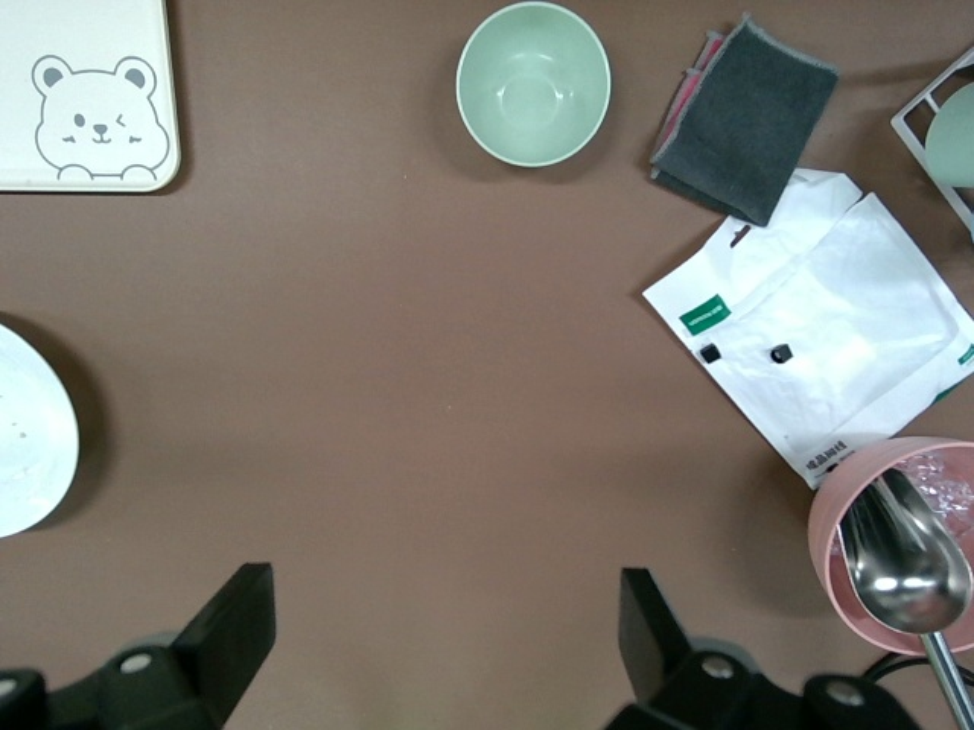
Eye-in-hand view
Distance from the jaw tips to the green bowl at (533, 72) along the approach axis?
356 mm

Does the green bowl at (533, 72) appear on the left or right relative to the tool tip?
right

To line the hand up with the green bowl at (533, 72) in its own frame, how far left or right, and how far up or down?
right 49 mm; up 266 mm

